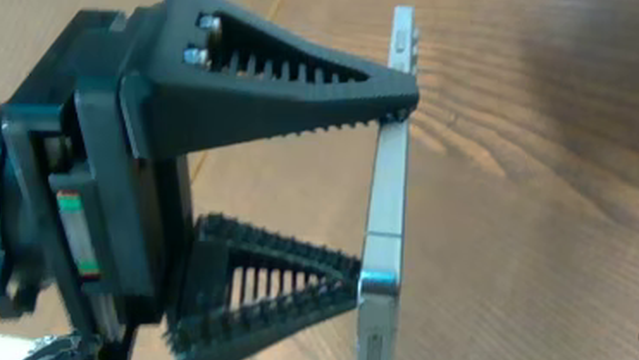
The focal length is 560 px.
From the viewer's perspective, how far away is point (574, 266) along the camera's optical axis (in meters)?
0.276

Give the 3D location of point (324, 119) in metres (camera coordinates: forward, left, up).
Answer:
(0.143, -0.002, 0.015)

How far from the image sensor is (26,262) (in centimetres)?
15.2

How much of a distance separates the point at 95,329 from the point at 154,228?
0.037 metres

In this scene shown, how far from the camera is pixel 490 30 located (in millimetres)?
392

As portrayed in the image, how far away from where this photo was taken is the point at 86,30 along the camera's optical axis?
0.479 ft

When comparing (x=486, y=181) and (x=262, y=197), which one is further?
(x=262, y=197)

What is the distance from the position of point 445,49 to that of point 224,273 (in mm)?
288

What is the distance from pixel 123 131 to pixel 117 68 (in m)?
0.014

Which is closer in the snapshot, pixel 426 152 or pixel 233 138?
pixel 233 138

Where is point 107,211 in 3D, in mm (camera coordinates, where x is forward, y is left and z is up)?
(138, 51, -7)

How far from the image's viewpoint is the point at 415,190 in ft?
1.303

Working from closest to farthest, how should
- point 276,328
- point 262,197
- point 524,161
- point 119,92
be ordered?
point 119,92, point 276,328, point 524,161, point 262,197

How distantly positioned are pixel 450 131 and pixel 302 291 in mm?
223

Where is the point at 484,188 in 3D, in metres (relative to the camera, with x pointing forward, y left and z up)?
(0.345, -0.104, -0.005)

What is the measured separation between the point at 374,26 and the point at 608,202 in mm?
315

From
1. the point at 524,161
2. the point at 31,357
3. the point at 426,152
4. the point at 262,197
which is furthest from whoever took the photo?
the point at 262,197

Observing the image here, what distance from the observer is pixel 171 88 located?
4.88 inches

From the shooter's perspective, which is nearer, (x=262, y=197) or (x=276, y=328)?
(x=276, y=328)

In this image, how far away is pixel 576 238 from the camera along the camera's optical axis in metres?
0.281

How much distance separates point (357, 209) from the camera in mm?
447

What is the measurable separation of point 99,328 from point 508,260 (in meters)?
0.222

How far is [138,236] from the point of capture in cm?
14.5
